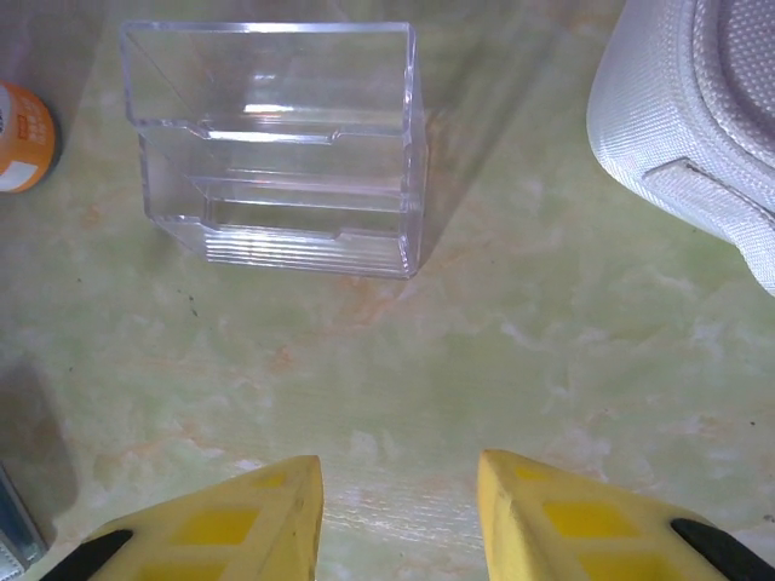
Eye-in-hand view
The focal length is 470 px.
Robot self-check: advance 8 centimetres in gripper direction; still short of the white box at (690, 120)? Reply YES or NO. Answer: NO
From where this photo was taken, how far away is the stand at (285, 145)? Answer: 21.9 centimetres
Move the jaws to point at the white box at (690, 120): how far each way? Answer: 7.3 centimetres to the right and 6.2 centimetres up
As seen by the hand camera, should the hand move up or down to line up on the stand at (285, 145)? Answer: up
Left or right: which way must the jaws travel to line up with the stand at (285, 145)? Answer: left
